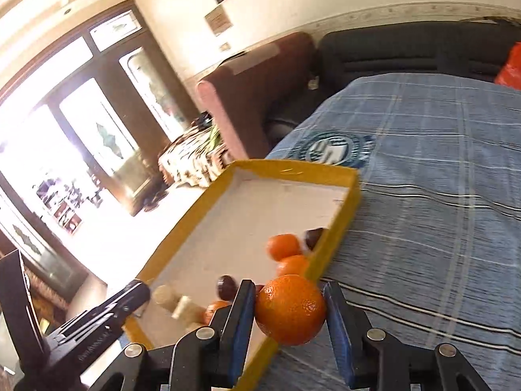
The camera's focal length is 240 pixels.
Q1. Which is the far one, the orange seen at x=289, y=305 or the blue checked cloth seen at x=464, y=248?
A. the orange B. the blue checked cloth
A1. B

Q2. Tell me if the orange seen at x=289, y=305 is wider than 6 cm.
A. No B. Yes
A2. A

